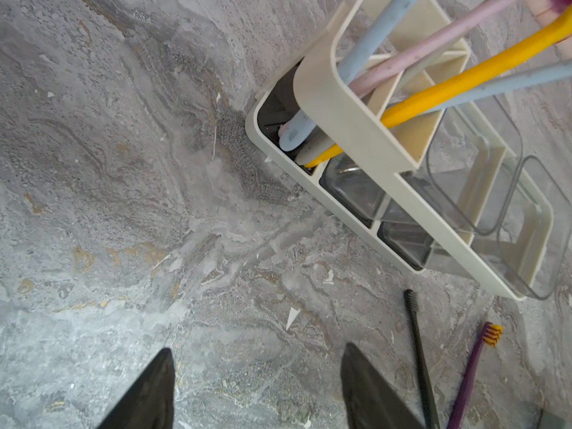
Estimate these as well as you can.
<question>What is the projected distance from the fingertips to the black toothbrush at [419, 357] along the approach direction?
[a] 41.3 cm
[b] 12.9 cm
[c] 23.1 cm</question>
<answer>[b] 12.9 cm</answer>
<question>What is the projected distance from the fingertips to the purple toothbrush at [469, 379] along the approach direction?
[a] 26.0 cm
[b] 3.8 cm
[c] 7.2 cm
[d] 13.7 cm</question>
<answer>[d] 13.7 cm</answer>
<question>What's the lateral misalignment of the purple toothbrush at [469, 379] relative to the jaws?
[a] right: 24.7 cm
[b] left: 24.7 cm</question>
<answer>[a] right: 24.7 cm</answer>
<question>up/down in my cam frame to face the purple toothbrush at [469, 379]
[a] up
[b] down</question>
<answer>[b] down</answer>
